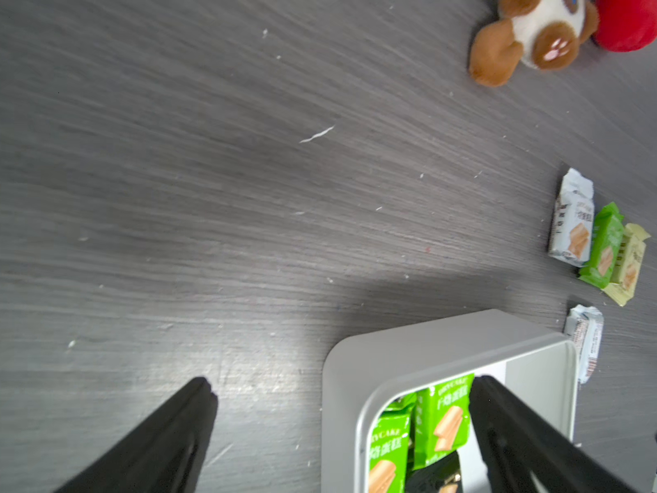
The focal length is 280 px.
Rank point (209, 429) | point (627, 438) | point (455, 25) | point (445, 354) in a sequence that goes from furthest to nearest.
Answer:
point (627, 438) → point (455, 25) → point (445, 354) → point (209, 429)

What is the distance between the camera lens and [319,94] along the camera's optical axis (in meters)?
0.17

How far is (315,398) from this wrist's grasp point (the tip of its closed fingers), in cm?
10.2

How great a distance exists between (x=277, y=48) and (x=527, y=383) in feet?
1.01

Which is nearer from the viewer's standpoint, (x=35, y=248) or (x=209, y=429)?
(x=209, y=429)

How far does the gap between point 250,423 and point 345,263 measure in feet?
0.36

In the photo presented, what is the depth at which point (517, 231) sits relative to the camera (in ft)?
0.82

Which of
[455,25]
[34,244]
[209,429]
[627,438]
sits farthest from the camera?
[627,438]

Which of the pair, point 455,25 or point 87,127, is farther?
point 455,25

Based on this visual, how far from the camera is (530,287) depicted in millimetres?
267

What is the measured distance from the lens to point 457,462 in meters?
0.20

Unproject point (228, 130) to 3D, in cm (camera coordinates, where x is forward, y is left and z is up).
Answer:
(14.8, 5.4, 5.8)

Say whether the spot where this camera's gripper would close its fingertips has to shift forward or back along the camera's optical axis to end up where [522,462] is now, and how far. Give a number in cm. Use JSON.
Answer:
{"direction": "back", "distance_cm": 2.0}

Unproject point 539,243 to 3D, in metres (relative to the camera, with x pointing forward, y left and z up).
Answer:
(0.266, -0.206, 0.003)

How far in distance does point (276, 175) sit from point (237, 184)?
0.02m

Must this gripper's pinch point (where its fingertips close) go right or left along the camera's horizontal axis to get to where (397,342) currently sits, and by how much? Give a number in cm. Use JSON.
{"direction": "right", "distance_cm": 4.4}

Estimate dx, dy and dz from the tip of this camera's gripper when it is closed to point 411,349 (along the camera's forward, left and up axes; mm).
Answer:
(76, -50, -12)

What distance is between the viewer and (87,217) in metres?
0.13

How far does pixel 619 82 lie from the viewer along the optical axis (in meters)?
0.29

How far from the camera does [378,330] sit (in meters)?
0.20

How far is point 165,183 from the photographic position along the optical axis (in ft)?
0.46

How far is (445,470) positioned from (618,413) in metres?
0.36

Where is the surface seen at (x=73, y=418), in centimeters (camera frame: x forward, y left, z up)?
(13.6, 12.3, -7.7)

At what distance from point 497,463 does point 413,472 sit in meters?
0.13

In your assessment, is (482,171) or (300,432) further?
(482,171)

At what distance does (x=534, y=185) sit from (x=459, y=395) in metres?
0.19

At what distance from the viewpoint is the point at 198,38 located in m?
0.14
